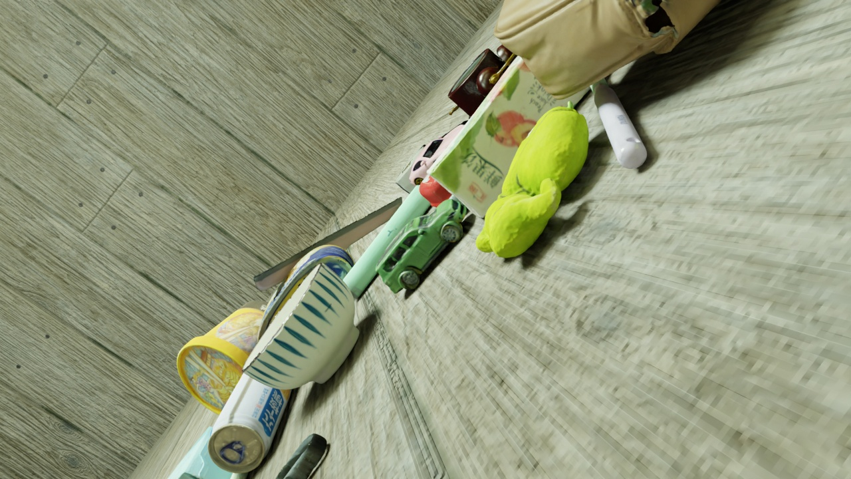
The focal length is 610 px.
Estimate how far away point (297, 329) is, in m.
0.511
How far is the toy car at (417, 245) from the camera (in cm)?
48.7
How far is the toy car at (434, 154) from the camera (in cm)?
76.7
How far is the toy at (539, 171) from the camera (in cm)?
34.1
